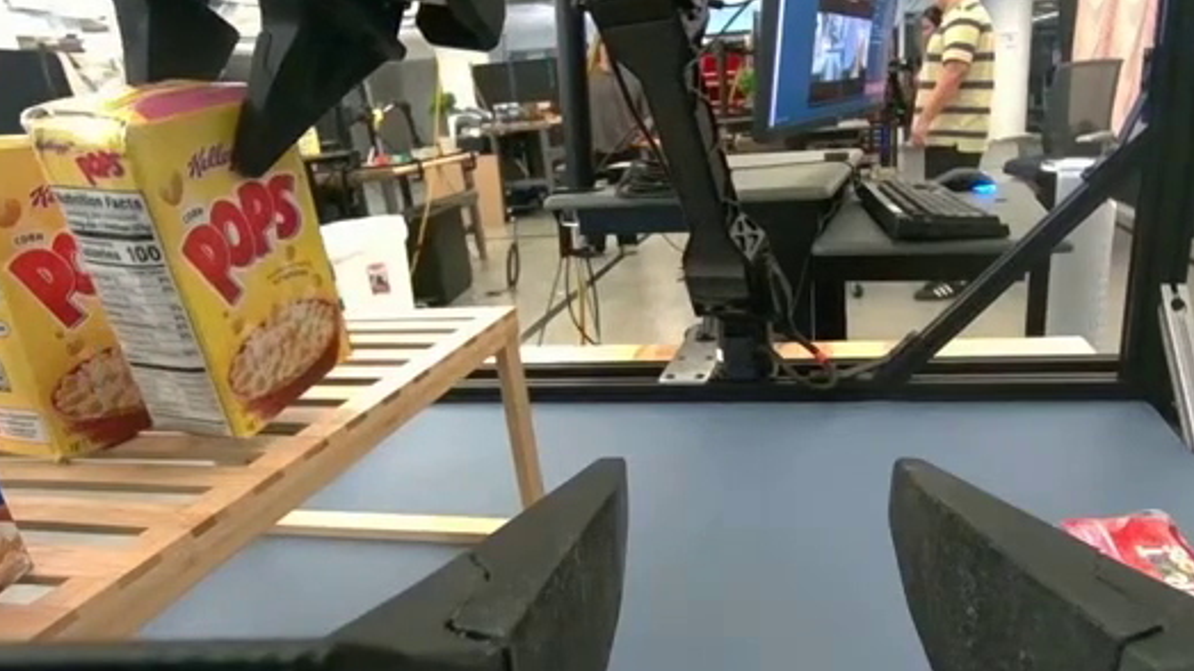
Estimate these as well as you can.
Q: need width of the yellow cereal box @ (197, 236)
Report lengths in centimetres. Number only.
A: 8.5
